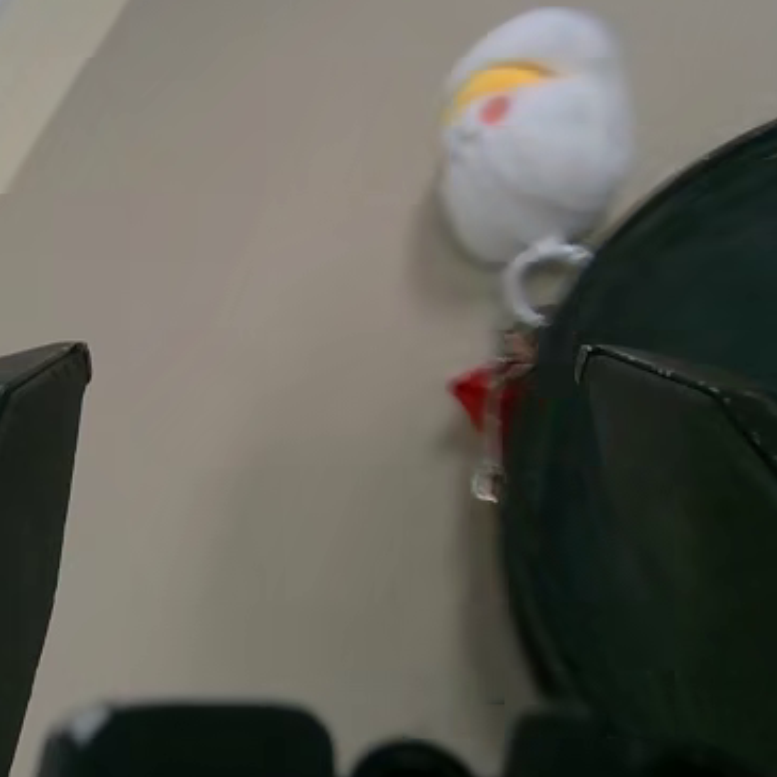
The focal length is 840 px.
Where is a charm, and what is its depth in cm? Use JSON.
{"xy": [535, 139], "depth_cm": 21.5}
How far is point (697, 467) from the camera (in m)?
0.080
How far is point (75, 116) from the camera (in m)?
0.446
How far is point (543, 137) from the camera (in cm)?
21.5
